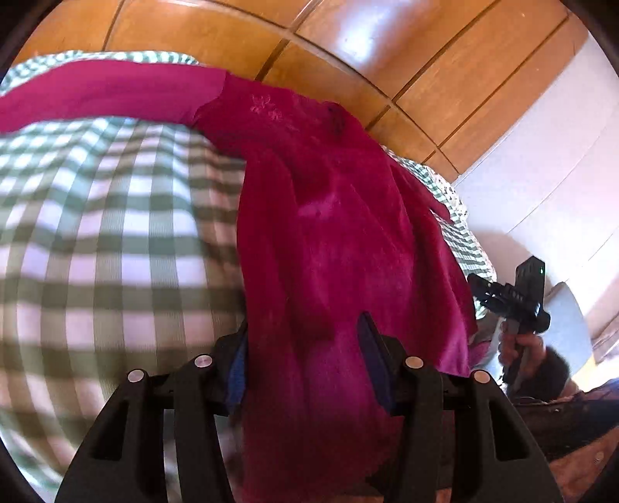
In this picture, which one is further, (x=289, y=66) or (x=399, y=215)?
(x=289, y=66)

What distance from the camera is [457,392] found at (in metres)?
0.063

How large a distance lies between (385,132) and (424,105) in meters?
0.182

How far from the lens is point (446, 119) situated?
27.30 inches

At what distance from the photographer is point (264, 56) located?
1.281 ft

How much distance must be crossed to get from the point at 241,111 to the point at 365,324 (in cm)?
25.8

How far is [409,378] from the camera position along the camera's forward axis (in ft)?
0.230

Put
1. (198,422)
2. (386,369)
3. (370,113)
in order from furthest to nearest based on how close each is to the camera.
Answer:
(370,113), (386,369), (198,422)

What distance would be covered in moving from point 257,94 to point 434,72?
638 mm

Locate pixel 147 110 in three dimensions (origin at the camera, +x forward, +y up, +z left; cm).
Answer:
(17.2, 15.6, 17.2)

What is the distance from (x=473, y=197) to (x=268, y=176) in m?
1.252

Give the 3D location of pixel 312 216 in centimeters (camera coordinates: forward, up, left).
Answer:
(17.4, 3.0, -0.2)

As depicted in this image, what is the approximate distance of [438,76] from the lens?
51.7cm

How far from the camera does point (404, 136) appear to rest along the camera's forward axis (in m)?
0.731

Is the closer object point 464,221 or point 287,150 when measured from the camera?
point 287,150

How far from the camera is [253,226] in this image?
14.5cm

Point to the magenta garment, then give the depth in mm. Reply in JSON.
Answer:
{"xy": [332, 240], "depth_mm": 172}

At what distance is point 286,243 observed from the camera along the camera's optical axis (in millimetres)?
144
